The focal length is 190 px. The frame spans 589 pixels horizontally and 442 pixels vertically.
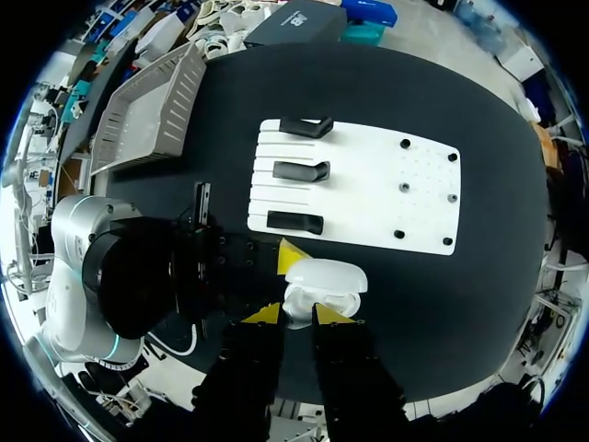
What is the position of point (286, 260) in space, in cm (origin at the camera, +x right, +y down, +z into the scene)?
(-0.8, 1.8, 12.2)

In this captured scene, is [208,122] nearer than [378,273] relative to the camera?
No

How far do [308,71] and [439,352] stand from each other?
21.20 inches

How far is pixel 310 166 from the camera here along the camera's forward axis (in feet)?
0.73

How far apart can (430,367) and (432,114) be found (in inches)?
17.71

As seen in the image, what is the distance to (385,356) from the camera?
0.25 m

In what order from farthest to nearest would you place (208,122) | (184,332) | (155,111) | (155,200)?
1. (184,332)
2. (155,200)
3. (208,122)
4. (155,111)

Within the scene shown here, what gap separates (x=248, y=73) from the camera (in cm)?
24.9

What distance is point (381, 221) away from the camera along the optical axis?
0.756 feet

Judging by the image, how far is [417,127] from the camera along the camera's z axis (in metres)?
0.21

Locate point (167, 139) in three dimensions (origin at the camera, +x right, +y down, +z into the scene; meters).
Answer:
(-0.209, -0.147, 0.233)

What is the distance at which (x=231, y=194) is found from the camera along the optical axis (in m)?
0.27

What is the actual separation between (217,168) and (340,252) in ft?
0.72

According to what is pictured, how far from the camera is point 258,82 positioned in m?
0.25

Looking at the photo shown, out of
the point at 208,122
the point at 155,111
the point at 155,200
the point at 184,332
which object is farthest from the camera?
the point at 184,332

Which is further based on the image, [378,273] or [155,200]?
[155,200]

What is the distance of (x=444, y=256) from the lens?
22.4cm

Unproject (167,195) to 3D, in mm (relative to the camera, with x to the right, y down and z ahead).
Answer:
(-241, -65, 293)

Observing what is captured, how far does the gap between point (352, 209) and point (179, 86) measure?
0.35m

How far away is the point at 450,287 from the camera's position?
8.86 inches

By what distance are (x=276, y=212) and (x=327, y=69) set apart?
24.5cm

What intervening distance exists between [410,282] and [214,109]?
0.42m

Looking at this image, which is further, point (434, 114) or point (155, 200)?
point (155, 200)
